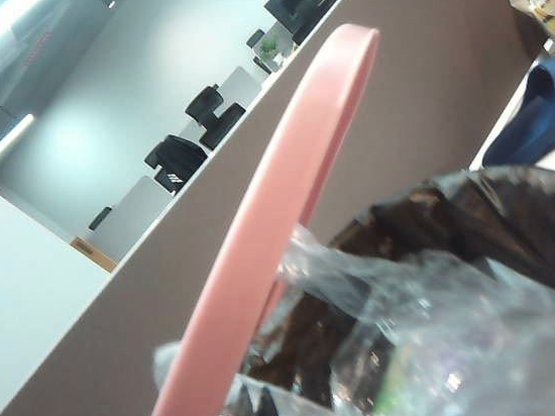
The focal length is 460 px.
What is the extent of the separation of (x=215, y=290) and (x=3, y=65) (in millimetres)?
5753

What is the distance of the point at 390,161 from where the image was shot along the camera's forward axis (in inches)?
25.99

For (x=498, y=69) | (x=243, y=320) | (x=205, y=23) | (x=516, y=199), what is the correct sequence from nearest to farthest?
1. (x=243, y=320)
2. (x=516, y=199)
3. (x=498, y=69)
4. (x=205, y=23)

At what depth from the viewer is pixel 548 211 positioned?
7.85 inches

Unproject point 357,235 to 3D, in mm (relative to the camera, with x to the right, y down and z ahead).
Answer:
(57, 20, 321)

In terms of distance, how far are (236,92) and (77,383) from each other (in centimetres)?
389.1

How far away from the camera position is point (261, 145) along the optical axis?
1.915 ft

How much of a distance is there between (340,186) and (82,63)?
5.481 m

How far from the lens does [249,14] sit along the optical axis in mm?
5238

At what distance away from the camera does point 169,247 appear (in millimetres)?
534

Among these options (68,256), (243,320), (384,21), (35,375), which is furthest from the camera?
(68,256)

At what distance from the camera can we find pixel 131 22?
211.15 inches

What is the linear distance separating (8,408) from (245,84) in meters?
3.986

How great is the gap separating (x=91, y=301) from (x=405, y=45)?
0.546 meters

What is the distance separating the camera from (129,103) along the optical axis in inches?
213.37

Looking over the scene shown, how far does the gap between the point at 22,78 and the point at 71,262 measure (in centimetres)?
411.3

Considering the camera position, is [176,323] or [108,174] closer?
[176,323]

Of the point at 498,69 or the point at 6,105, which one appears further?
the point at 6,105

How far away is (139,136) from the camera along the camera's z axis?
5.471 m

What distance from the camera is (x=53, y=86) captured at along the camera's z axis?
5321 mm

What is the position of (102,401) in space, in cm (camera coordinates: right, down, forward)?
(-18.9, 20.9, 50.0)

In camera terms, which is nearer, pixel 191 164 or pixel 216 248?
pixel 216 248

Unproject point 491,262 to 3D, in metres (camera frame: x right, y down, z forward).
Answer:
(0.119, 0.030, 0.250)
